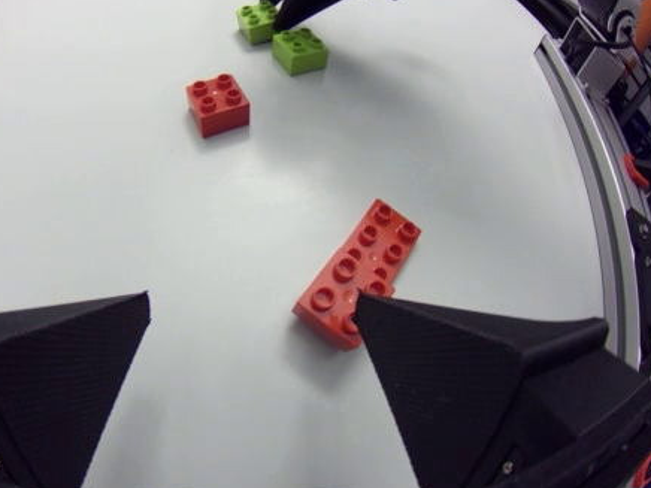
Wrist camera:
<question>How far does the camera sit from pixel (23, 238)? Measure in inches. Round it. Format: JSON</question>
<answer>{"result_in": 5}</answer>
<question>How far is pixel (354, 135) from where the picture was taken? Measure in inches. Round it. Format: JSON</question>
<answer>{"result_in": 8}</answer>
<question>Distance from pixel (23, 238) to pixel (354, 135)? Measure in inches. Round it. Format: JSON</question>
<answer>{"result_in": 9}</answer>
<question>Range to pixel (57, 215)? Measure in inches. Round it. Format: JSON</question>
<answer>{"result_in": 6}</answer>
<question>Seen from the camera, which is farther off, pixel (205, 185) or pixel (0, 373)? Format: JSON</question>
<answer>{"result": "pixel (205, 185)"}</answer>
<question>Which one is more in the foreground, pixel (333, 226) or pixel (6, 11)? Format: JSON</question>
<answer>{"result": "pixel (333, 226)"}</answer>
<question>Between pixel (6, 11) and pixel (205, 185), what's the distance? Measure in inches. Round it. Format: JSON</question>
<answer>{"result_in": 18}</answer>
